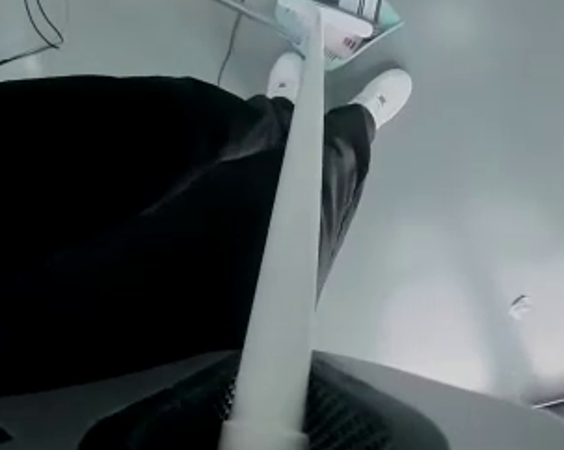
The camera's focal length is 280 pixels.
<question>What distance separates the scrap near (518, 305) from the camera? A rough figure will do.</question>
<answer>819 millimetres</answer>
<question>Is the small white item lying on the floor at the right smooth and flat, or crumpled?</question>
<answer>Crumpled</answer>
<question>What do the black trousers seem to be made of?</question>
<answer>They seem to be made of fabric.</answer>
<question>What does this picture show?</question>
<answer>It is a downward view along a white pole, with a person in black trousers and white shoes standing on a pale, shiny floor near a tray-like object and a small crumpled white item.</answer>
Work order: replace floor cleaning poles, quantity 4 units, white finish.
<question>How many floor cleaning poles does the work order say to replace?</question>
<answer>4 units</answer>
